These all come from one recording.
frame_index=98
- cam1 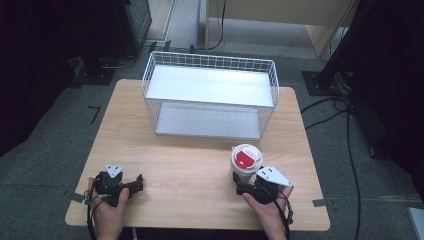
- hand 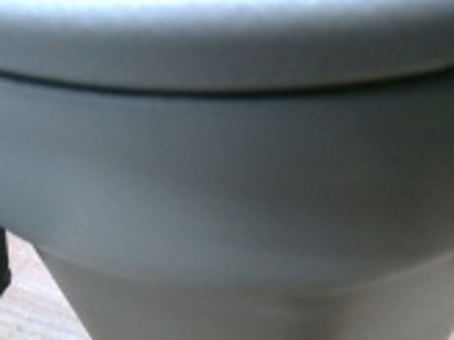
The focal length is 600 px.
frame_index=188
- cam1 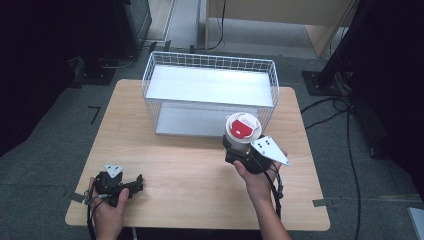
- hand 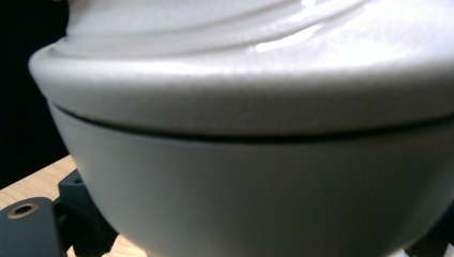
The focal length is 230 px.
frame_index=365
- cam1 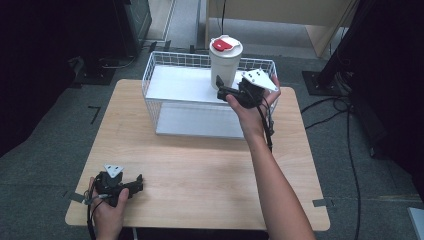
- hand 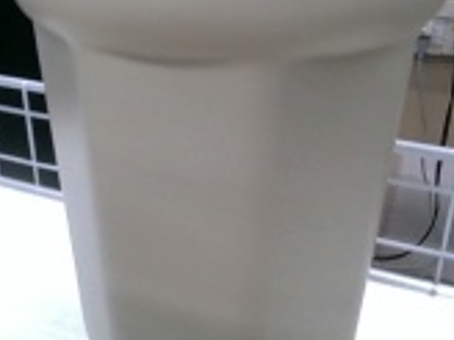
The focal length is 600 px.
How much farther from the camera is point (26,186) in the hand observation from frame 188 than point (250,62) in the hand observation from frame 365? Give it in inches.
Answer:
13 inches
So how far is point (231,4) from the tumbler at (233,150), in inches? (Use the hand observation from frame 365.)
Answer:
around 1 inch
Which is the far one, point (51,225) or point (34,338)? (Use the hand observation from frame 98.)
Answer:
point (34,338)
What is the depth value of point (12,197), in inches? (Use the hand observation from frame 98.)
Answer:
around 2 inches
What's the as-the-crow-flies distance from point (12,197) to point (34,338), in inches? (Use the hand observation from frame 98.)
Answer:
around 5 inches
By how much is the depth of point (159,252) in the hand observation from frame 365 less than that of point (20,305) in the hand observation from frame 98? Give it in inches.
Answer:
2 inches
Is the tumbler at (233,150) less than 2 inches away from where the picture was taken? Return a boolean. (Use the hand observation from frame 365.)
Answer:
false
